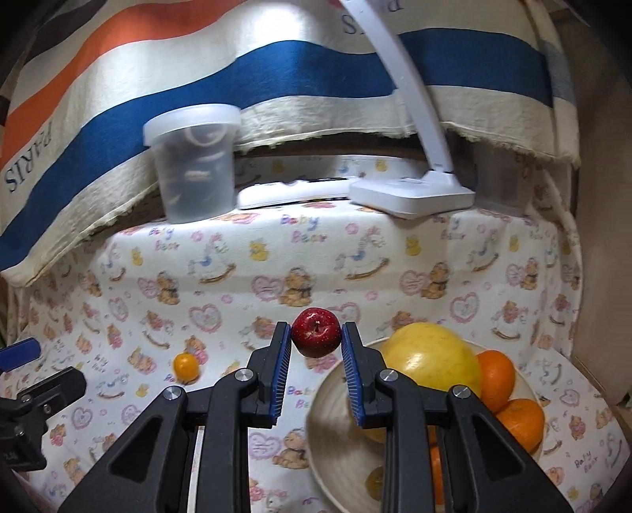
Prompt: distance camera the bowl at (322, 418)
In centimetres, please. Use a full sentence.
Response: The range from the camera to the bowl at (322, 418) is 15.5 cm.

Prompt: What's the z-distance of the small red apple at (316, 332) from the camera? In centimetres, please. Use a full sentence.
Response: From the look of it, the small red apple at (316, 332) is 11.6 cm from the camera.

Prompt: what is distance between pixel (266, 254) and the small red apple at (316, 332)
In centimetres, please. Use a full sentence.
Response: A straight line from pixel (266, 254) to the small red apple at (316, 332) would be 10.4 cm long.

Prompt: How distant is the bowl at (322, 418) from pixel (438, 313)? In centimetres, please. Use a full sentence.
Response: From pixel (438, 313) to the bowl at (322, 418) it is 15.1 cm.

Prompt: How far does pixel (377, 251) sit from pixel (455, 390)? In centimetres, please. Use a full sentence.
Response: The vector from pixel (455, 390) to pixel (377, 251) has a length of 14.5 cm.

Prompt: Which is closest to the camera between pixel (455, 390) and pixel (266, 254)? Use a full sentence.
Response: Looking at pixel (455, 390) and pixel (266, 254), what sits nearer the lens is pixel (455, 390).

Prompt: Which one's further back, pixel (234, 111) or pixel (438, 313)? Use a full sentence.
Response: Seen from the camera, of pixel (234, 111) and pixel (438, 313) the further one is pixel (438, 313).

